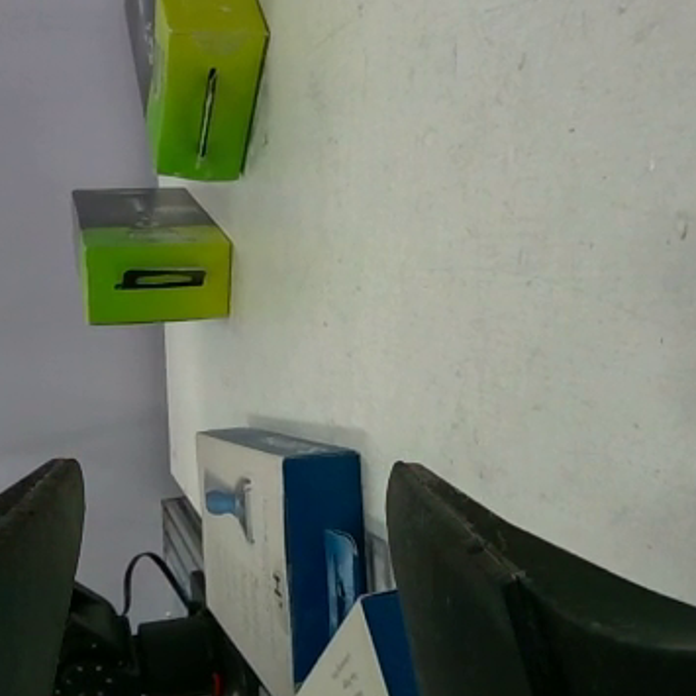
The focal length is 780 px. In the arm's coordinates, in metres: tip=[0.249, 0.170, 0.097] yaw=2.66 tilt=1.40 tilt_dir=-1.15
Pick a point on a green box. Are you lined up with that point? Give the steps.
Green box: at (153, 255)
Where the gripper would land if lowered vertically: (630, 433)
Gap right in the picture ≈ -0.368 m
Gap up in the picture ≈ 0.016 m
Picture right, in the arm's axes = (cos(yaw), sin(yaw)) = (cos(2.66), sin(2.66)) = (-0.886, 0.463)
Picture up, in the arm's axes = (-sin(yaw), cos(yaw)) = (-0.463, -0.886)
Move = gap right × picture right + gap up × picture up = -0.368 × (-0.886, 0.463) + 0.016 × (-0.463, -0.886) = (0.319, -0.185) m
Target = tip + move = (0.249, 0.170) + (0.319, -0.185) = (0.568, -0.015) m
Distance to move = √(0.319² + (-0.185)²) = 0.369 m
Lined up (within 0.02 m)? 0.369 ≥ 0.02, so no
